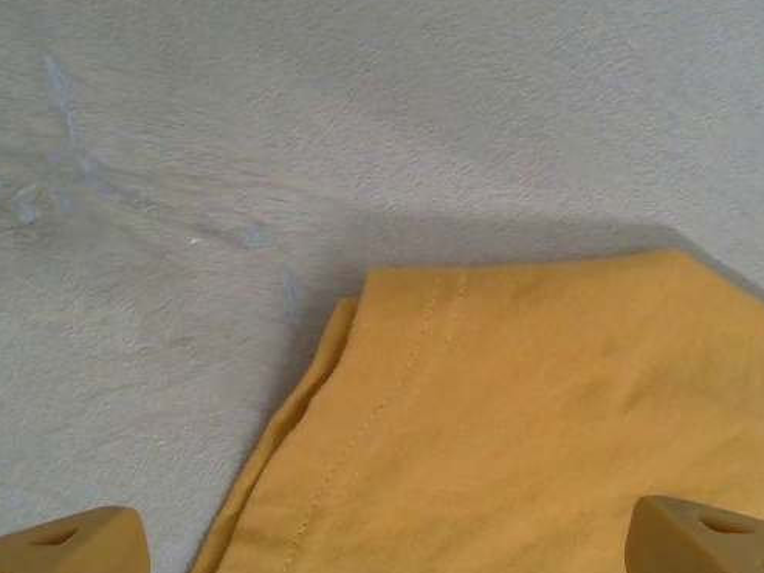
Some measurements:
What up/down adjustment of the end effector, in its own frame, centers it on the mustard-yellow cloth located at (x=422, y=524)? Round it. In the tool frame, the vertical correction needed to align with the mustard-yellow cloth located at (x=422, y=524) is 5 centimetres down.
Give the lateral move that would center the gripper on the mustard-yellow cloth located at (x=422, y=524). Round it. 1 centimetre to the right to line up with the mustard-yellow cloth located at (x=422, y=524).
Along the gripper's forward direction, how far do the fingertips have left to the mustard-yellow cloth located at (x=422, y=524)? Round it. Approximately 5 centimetres.
